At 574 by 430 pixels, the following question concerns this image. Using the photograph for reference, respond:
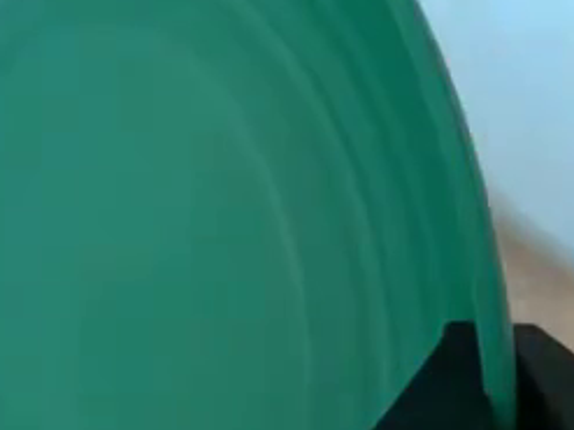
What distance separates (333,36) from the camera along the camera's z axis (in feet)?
0.423

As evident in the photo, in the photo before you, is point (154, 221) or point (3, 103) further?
point (3, 103)

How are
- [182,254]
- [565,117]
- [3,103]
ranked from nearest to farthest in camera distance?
[182,254] → [3,103] → [565,117]

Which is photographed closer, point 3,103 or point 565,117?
point 3,103

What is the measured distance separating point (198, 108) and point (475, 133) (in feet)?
0.410

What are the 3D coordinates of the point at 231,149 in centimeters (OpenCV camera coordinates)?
(-1.0, -1.2, 14.6)

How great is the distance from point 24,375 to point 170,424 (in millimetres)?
42

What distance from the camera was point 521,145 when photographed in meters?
0.242

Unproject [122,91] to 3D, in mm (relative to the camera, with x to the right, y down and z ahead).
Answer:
(-32, -25, 160)

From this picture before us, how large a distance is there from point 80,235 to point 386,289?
0.072m

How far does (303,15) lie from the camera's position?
0.436 feet

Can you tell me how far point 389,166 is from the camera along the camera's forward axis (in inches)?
4.89

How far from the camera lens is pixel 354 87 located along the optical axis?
127 mm

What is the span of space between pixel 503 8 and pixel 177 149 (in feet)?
0.498

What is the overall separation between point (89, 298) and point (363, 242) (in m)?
0.066

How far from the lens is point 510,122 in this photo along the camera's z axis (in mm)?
245

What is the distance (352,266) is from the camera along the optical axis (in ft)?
0.431

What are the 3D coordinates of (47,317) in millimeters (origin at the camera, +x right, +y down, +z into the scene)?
(-50, 22, 173)

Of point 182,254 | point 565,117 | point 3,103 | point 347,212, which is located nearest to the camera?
point 347,212

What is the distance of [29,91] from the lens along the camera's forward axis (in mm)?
175

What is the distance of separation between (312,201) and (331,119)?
0.015 metres

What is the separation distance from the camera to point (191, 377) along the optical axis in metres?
0.151
